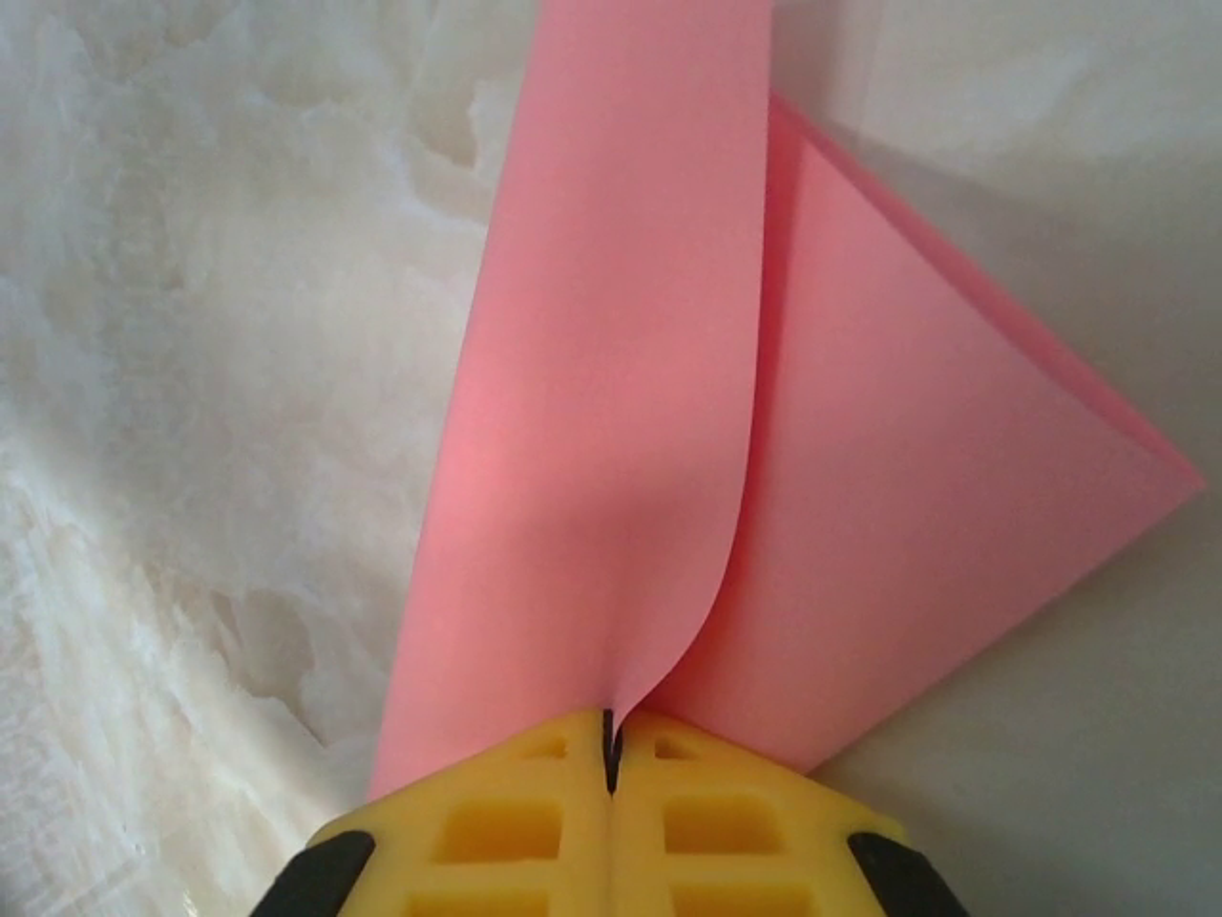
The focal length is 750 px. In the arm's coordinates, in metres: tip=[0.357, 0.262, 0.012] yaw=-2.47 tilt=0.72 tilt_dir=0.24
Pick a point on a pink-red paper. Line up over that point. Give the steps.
Pink-red paper: at (770, 463)
Going straight down, the gripper lands at: (624, 744)
Error right in the image ≈ 0.020 m
Error up in the image ≈ 0.038 m
Image right, in the arm's axes = (cos(yaw), sin(yaw)) = (cos(-2.47), sin(-2.47)) = (-0.783, -0.622)
Image up, in the arm's axes = (-sin(yaw), cos(yaw)) = (0.622, -0.783)
Move = error right * image right + error up * image up = 0.020 * (-0.783, -0.622) + 0.038 * (0.622, -0.783) = (0.008, -0.042) m
Goal = tip + move = (0.357, 0.262) + (0.008, -0.042) = (0.365, 0.220) m
Length of the move = sqrt(0.008^2 + (-0.042)^2) = 0.043 m
Lined up already (within 0.02 m)? 0.043 >= 0.02, so no
